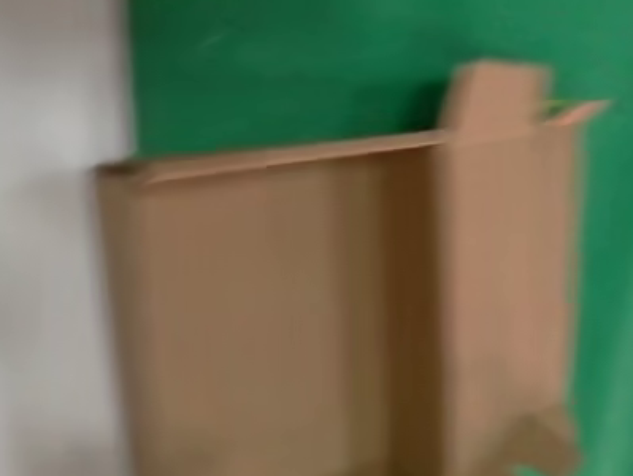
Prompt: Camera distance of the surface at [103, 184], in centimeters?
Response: 27.6 cm.

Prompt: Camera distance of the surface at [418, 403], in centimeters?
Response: 38.8 cm.

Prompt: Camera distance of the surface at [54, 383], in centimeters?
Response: 27.7 cm.

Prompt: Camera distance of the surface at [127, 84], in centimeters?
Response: 28.6 cm.

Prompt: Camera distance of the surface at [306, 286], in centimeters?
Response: 35.7 cm.

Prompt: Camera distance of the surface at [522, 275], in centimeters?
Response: 46.7 cm.

